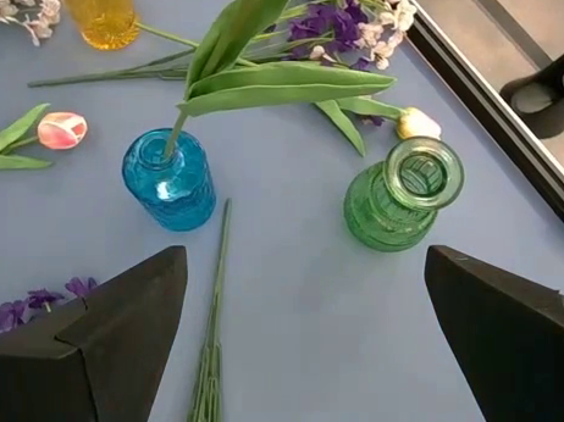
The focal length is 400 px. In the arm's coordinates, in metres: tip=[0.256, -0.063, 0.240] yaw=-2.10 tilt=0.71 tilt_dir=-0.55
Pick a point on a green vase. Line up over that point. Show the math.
Green vase: at (405, 196)
Where the gripper would land: (287, 320)
Gap right in the picture ≈ 0.070 m
Gap up in the picture ≈ 0.066 m
Picture right, in the arm's axes = (cos(yaw), sin(yaw)) = (cos(-2.10), sin(-2.10)) = (-0.505, -0.863)
Picture up, in the arm's axes = (-sin(yaw), cos(yaw)) = (0.863, -0.505)
Move = gap right × picture right + gap up × picture up = 0.070 × (-0.505, -0.863) + 0.066 × (0.863, -0.505) = (0.022, -0.094) m
New position = tip + move = (0.256, -0.063) + (0.022, -0.094) = (0.278, -0.157) m
Distance to move = √(0.022² + (-0.094)²) = 0.097 m
Lined up already (within 0.02 m)? 0.097 ≥ 0.02, so no
